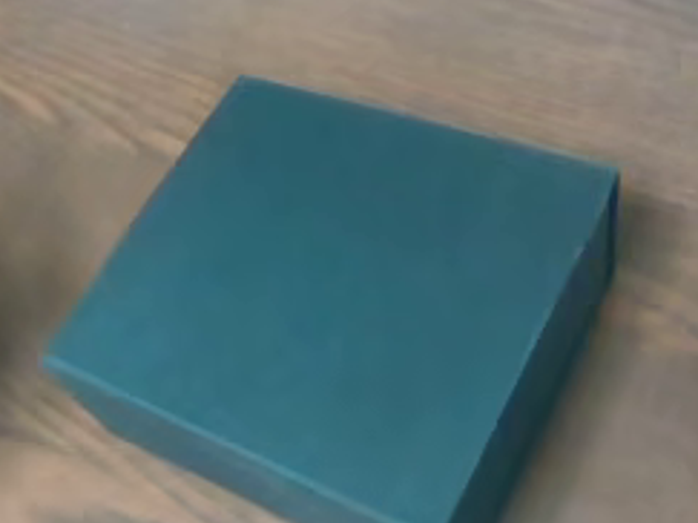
In terms of depth, which comes first from the camera: the spot at (245, 354) or the spot at (64, 466)? Answer: spot at (245, 354)
What distance is the spot at (274, 403) from the camera at? In centimeters, please. Round it. Just the number. Answer: 38
Give me the depth of the spot at (239, 363). In centimeters, please. Round it. Just the number. Answer: 39
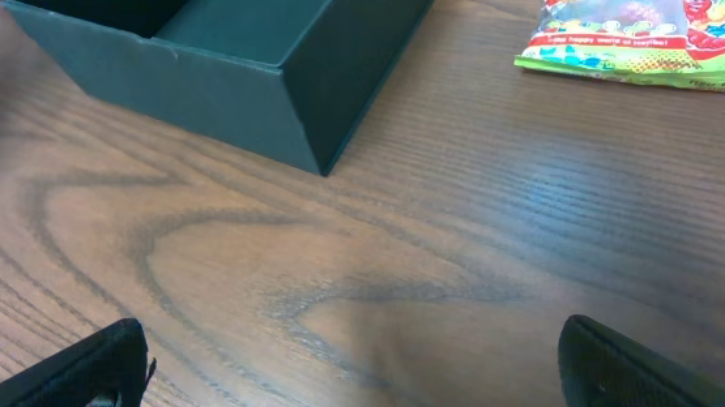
What distance is the spot at (580, 162) from the camera at? In centimeters, please. Round it. Just the number. Answer: 22
Give me the depth of the spot at (393, 128). In centimeters, please. Round it. Just the number. Answer: 25
